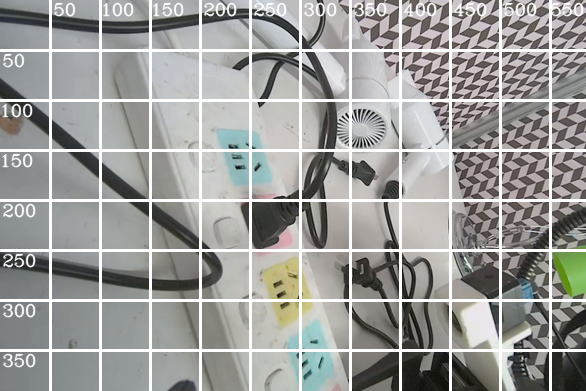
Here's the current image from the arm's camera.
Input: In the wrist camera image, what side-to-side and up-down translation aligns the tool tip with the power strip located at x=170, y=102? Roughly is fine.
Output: 9 cm left, 5 cm up
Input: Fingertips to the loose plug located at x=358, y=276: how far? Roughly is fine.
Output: ~22 cm
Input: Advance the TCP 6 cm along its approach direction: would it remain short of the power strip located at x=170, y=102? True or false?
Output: true
